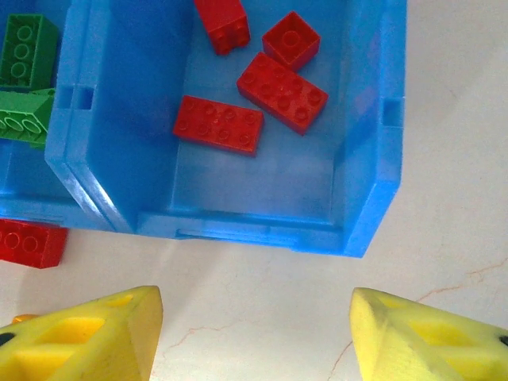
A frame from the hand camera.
On screen, is the small red lego at <267, 83> positioned down or up compared with the blue tray at <314, 192>?
Answer: up
Can you say whether moving the gripper left would take it away from the blue tray at <314, 192>? Reply YES or NO.
Answer: YES
